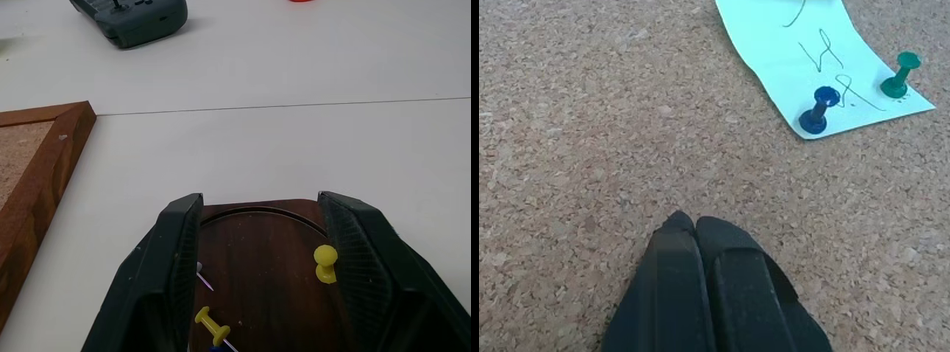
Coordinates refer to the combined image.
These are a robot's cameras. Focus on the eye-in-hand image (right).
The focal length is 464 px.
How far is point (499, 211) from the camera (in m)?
0.106
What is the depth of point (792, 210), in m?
0.115
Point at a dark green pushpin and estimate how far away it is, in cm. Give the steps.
Location: (900, 74)
Opposite edges: (890, 95), (912, 52)
Apparent size = √((912 - 890)² + (95 - 52)²) = 48 px
True size ≈ 1.4 cm
Distance from the camera = focal length · true size / apparent size = 464 · 1.4 / 48 = 13.5 cm
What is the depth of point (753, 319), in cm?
6.4
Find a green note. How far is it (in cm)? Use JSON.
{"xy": [815, 43], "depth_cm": 15.8}
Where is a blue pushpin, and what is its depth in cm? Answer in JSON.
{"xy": [820, 112], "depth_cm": 12.7}
